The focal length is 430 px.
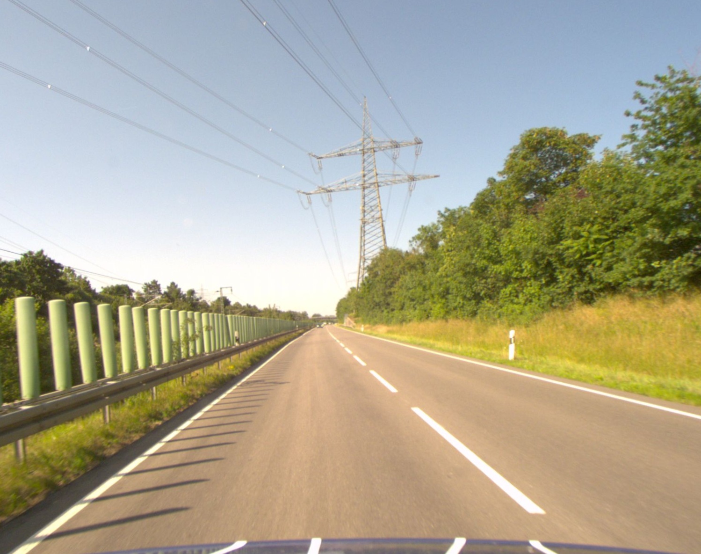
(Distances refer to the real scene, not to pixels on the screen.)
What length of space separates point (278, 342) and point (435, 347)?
13.9 m

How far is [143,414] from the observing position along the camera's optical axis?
705cm

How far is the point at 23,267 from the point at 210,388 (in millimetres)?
54695

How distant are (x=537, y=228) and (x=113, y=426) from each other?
761 inches

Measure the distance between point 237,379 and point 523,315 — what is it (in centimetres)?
1566

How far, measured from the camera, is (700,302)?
535 inches

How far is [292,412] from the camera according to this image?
25.4 feet

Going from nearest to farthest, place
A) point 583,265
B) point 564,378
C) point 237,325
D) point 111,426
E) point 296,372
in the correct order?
point 111,426
point 564,378
point 296,372
point 237,325
point 583,265

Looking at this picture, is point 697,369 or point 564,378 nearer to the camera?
point 697,369

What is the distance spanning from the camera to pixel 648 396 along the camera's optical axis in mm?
8347

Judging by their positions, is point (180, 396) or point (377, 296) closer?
point (180, 396)

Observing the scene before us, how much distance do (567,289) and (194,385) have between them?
16053 millimetres

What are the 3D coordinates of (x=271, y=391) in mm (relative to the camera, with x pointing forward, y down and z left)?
(10205, 2847, 1994)

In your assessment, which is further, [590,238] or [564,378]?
[590,238]

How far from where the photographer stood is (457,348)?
21.4 meters

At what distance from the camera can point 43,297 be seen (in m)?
52.0

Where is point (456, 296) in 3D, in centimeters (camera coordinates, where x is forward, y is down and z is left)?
(3187, 160, -762)

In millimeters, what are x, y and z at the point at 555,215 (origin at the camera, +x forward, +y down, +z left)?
(19896, -2543, -8897)

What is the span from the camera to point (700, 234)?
13.6m

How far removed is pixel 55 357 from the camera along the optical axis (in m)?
5.21

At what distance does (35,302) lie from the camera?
5240cm

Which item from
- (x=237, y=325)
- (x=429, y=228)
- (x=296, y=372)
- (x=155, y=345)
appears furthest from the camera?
(x=429, y=228)

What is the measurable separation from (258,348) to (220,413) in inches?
643
